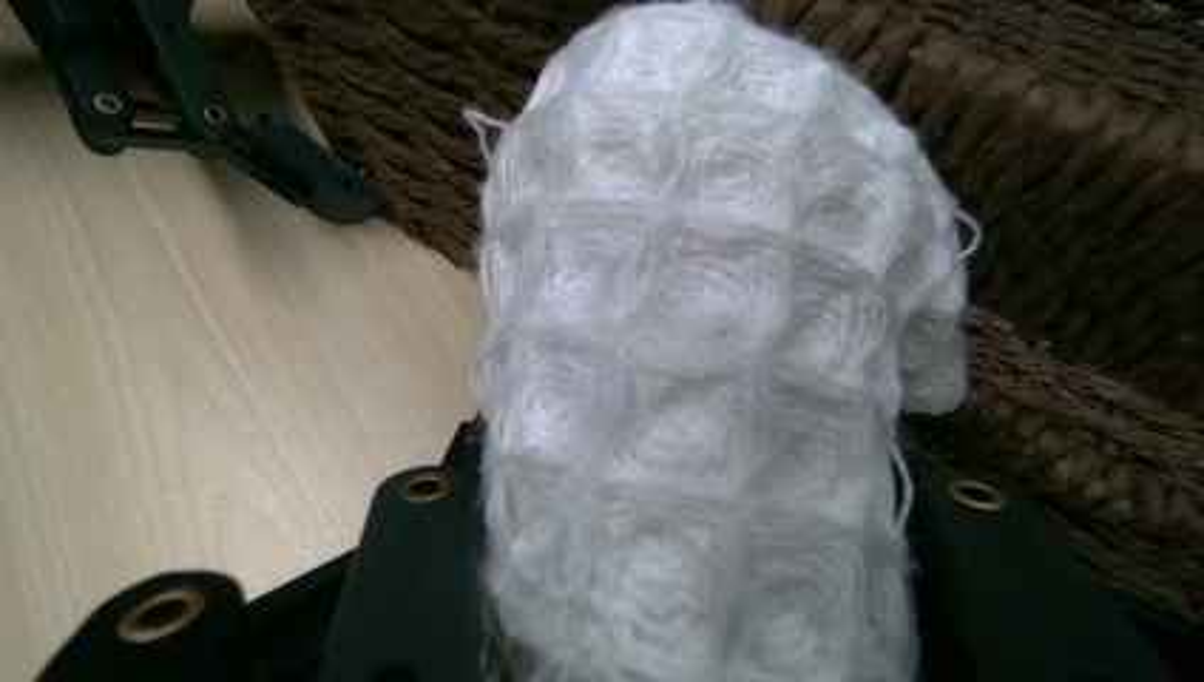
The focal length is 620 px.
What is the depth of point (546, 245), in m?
0.07
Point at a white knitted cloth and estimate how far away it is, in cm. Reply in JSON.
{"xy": [725, 277], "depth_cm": 6.5}
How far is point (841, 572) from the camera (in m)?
0.06
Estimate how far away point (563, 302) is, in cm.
6.7
